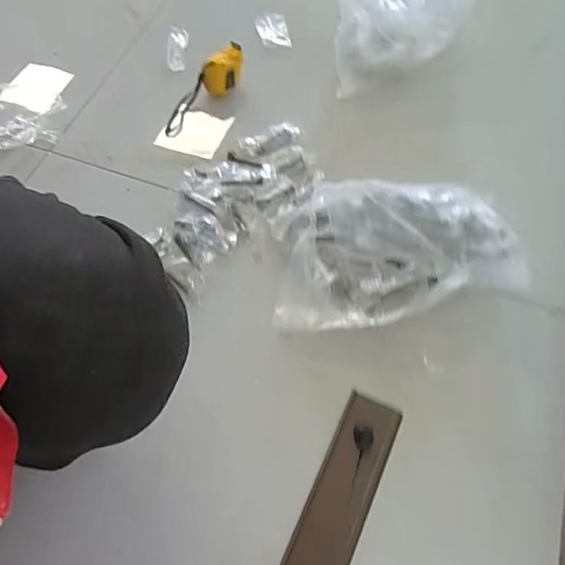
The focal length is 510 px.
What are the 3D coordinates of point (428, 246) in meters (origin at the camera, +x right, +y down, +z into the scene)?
(0.177, -0.045, 0.652)

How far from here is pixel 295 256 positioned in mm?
641

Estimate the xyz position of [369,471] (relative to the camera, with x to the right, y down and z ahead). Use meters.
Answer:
(0.089, 0.195, 0.565)

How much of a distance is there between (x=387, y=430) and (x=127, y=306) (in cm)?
40.8

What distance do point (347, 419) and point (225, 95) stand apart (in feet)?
1.799

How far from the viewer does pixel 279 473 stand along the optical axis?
56.0cm

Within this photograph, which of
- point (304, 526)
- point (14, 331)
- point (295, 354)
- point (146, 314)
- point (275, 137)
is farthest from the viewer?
point (275, 137)

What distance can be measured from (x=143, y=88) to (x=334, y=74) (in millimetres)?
342

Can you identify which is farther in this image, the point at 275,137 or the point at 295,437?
the point at 275,137

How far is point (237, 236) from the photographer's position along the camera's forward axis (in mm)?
697

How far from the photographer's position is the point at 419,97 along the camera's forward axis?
2.746 ft

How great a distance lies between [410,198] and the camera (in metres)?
0.656

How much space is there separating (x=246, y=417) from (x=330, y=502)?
12.0 cm

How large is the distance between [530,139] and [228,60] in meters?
0.497

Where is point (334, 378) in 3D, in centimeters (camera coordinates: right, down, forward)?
(5.7, 10.9, 60.9)

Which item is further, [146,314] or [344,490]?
[344,490]

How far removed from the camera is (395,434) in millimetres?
592

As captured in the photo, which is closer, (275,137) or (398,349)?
(398,349)

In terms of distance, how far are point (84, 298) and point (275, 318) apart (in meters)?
0.388

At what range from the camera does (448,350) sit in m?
0.613

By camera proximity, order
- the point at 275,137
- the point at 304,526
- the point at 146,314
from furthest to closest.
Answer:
the point at 275,137
the point at 304,526
the point at 146,314

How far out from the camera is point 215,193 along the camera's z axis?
72.7cm

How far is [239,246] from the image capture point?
2.258 feet
